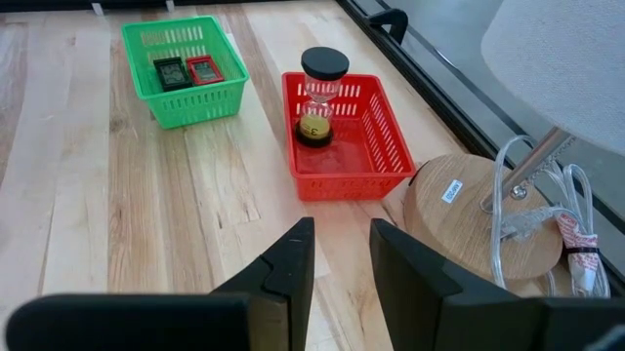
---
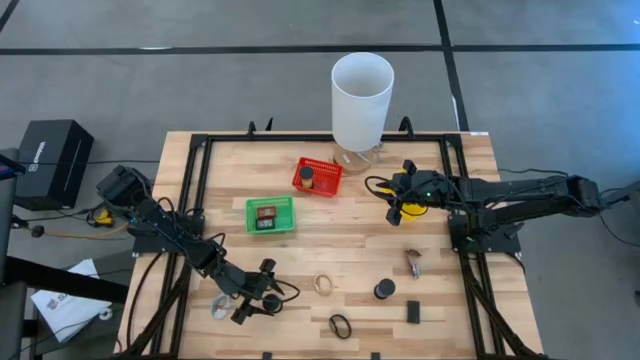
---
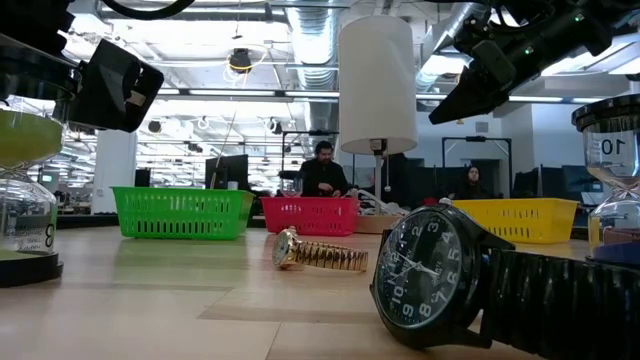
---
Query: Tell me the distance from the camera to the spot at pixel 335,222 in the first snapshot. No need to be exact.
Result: 0.31 m or so.
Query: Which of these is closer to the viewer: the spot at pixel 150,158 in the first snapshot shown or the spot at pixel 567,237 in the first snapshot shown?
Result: It's the spot at pixel 567,237 in the first snapshot shown.
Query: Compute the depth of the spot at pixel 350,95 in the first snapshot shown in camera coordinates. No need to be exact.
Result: That's 0.38 m.
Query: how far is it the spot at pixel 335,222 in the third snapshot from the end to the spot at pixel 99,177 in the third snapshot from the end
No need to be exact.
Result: Close to 0.24 m.
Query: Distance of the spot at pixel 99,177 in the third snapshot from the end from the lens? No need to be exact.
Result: 0.31 m from the camera.
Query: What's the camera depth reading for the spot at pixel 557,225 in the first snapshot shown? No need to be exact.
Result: About 0.29 m.
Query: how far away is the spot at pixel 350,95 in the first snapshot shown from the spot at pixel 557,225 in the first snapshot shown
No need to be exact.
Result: 0.25 m or so.
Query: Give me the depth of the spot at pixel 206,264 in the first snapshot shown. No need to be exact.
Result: Roughly 0.27 m from the viewpoint.
